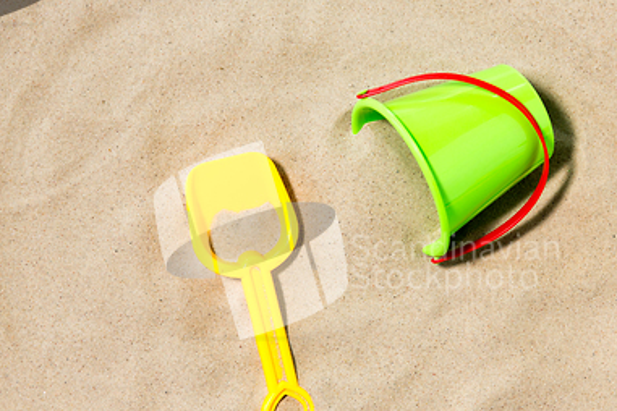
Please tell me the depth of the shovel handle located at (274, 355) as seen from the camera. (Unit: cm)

I'd estimate 48.1 cm.

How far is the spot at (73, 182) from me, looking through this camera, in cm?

Approximately 48.8 cm.

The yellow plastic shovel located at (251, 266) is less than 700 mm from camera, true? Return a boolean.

true

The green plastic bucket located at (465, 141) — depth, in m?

Roughly 0.431 m from the viewpoint.

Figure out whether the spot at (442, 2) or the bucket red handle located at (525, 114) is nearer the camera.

Looks like the bucket red handle located at (525, 114).

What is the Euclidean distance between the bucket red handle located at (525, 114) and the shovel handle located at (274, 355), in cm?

It's about 25.7 cm.

